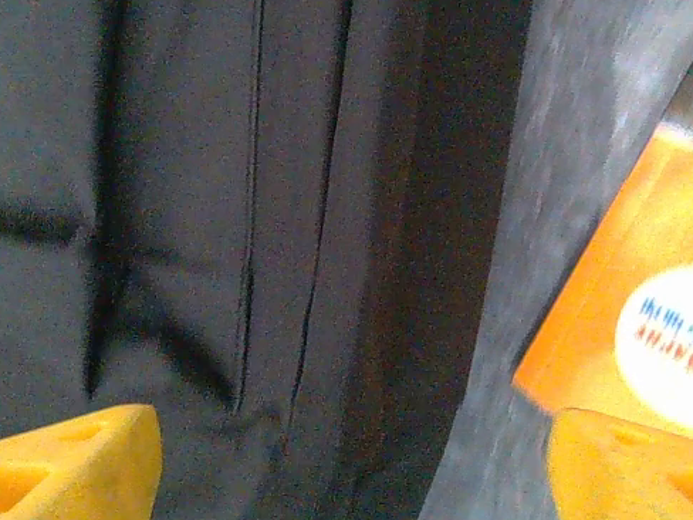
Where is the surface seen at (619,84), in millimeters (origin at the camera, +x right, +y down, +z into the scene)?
(94, -60, 185)

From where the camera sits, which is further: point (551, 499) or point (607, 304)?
point (551, 499)

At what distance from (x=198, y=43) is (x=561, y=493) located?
161mm

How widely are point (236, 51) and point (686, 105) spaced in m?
0.14

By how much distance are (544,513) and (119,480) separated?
0.18 metres

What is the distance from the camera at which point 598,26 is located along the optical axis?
18.7 cm

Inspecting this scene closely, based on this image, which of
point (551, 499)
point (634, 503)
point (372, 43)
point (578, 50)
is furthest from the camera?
point (551, 499)

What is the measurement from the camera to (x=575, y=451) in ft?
0.28

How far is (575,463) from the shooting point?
0.279ft

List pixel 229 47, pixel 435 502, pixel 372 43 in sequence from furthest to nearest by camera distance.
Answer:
pixel 435 502
pixel 229 47
pixel 372 43

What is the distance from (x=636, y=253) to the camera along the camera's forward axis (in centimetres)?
18.1

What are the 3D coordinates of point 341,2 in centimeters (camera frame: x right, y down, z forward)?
(-0.1, -6.9, 14.5)

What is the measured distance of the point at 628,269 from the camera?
0.599 feet

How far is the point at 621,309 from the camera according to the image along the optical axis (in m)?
0.18

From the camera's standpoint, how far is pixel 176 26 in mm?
180

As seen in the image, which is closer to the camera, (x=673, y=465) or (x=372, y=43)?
(x=673, y=465)

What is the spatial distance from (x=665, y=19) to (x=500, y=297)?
112 millimetres

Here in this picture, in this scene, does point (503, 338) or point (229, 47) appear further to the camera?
point (503, 338)

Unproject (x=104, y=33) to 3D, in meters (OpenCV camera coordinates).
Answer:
(-0.083, -0.078, 0.186)

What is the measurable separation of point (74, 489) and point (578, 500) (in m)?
0.07

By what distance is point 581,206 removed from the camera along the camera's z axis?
19.7cm

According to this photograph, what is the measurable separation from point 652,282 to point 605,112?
60 mm

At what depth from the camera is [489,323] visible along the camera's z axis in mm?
222
